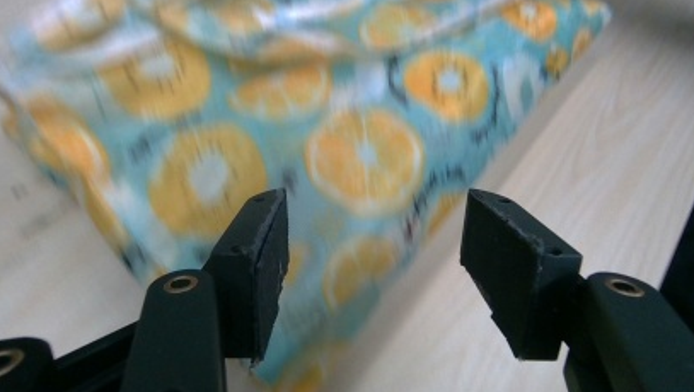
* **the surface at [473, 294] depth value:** 7.7 inches.
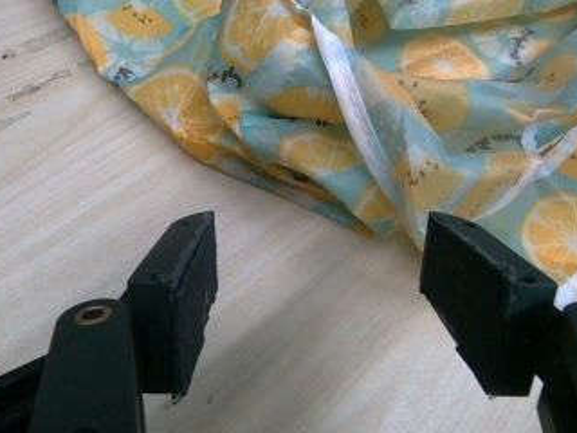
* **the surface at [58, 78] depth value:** 7.1 inches.
